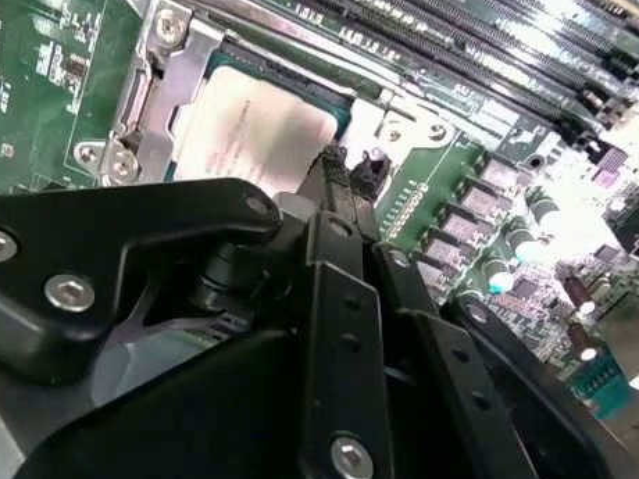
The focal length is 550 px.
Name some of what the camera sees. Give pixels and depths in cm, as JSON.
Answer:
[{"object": "silvery cpu cover", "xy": [149, 92], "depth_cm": 15.5}]

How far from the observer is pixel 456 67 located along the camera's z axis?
0.153m

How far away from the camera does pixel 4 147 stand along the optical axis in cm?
17.3

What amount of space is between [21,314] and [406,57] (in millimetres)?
121

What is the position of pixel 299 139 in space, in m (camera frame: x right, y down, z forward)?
(-0.006, -0.029, 0.159)

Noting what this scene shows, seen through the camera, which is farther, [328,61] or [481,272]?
[481,272]

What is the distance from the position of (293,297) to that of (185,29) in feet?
0.288

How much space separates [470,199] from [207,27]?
0.299 feet

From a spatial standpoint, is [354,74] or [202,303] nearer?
[202,303]

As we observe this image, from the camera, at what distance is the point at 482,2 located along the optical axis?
0.469 ft

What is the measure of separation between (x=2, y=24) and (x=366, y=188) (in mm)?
114

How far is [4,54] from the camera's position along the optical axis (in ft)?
0.511

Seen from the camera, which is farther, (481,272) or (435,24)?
(481,272)

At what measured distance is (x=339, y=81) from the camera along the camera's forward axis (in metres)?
0.156

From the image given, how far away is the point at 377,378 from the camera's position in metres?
0.078

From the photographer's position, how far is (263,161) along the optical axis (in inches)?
6.43

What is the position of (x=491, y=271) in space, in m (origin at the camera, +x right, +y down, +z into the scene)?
(0.056, 0.011, 0.185)

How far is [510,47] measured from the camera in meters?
0.149
